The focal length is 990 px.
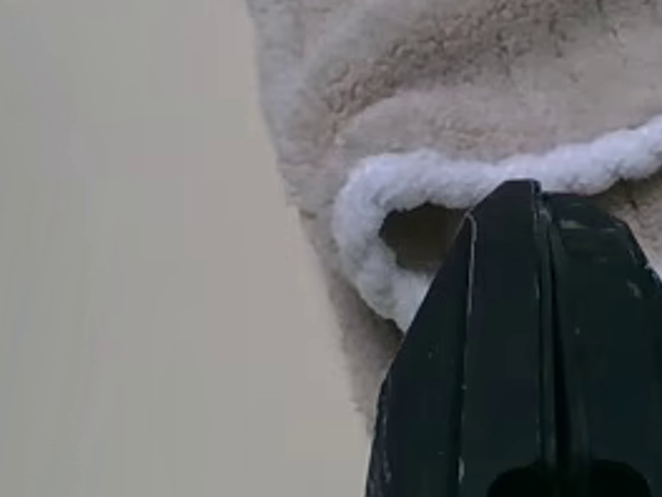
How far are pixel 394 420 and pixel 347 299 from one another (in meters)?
0.11

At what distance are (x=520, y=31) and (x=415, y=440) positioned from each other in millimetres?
127

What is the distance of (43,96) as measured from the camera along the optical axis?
241 mm

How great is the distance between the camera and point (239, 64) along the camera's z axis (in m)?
0.25

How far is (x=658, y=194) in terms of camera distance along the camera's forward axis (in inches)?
7.18

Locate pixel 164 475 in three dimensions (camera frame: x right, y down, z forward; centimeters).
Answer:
(-2.8, 3.8, 17.7)

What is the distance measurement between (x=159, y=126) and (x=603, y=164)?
11.0 cm

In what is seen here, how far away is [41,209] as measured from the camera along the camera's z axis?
0.714 feet

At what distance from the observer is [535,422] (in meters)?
0.08

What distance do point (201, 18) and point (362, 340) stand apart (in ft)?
0.36

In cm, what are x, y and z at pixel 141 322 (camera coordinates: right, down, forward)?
(-3.6, 1.4, 19.7)

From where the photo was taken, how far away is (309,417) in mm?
182

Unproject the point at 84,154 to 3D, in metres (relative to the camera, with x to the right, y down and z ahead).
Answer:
(-0.055, -0.022, 0.227)

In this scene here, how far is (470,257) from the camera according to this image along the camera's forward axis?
105mm

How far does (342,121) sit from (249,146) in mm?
44

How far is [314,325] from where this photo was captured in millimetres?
195

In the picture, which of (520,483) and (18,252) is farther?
(18,252)

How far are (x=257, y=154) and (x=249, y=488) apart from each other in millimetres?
80

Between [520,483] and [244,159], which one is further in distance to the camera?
[244,159]

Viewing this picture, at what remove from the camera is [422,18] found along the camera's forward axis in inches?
7.51
